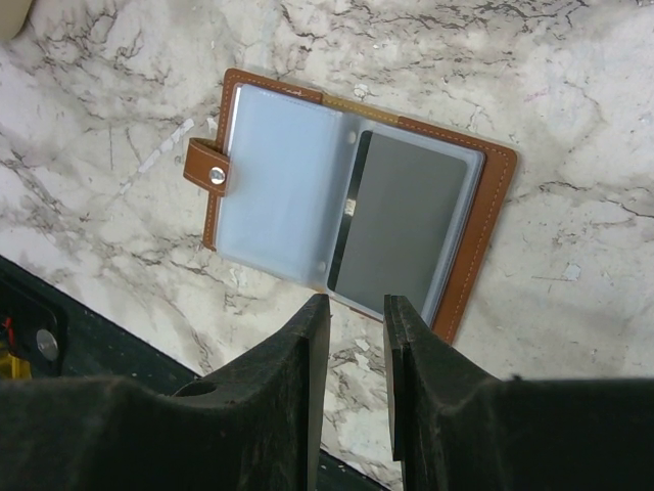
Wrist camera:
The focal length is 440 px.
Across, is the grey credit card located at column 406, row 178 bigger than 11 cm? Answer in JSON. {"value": false}
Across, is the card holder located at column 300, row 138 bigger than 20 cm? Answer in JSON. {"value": false}
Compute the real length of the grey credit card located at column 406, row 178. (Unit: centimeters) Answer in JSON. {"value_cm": 8.4}
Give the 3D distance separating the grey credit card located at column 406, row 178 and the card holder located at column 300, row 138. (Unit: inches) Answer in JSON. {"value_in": 2.3}
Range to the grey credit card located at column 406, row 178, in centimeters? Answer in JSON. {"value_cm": 20.4}
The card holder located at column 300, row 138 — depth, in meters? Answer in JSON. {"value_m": 0.219}
